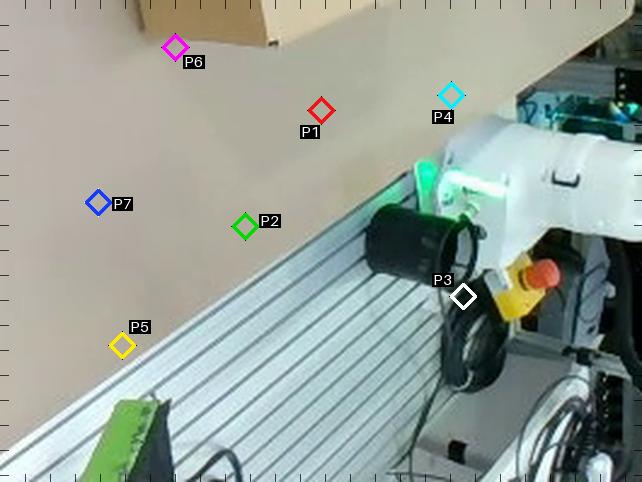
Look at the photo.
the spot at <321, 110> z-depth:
64cm
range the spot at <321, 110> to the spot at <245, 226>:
11cm
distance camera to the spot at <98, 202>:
50cm
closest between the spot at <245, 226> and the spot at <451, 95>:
The spot at <245, 226>
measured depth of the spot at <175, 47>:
52cm
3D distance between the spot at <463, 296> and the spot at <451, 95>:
42cm
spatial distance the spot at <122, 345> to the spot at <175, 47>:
19cm
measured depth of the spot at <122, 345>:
54cm
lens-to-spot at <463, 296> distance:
113cm
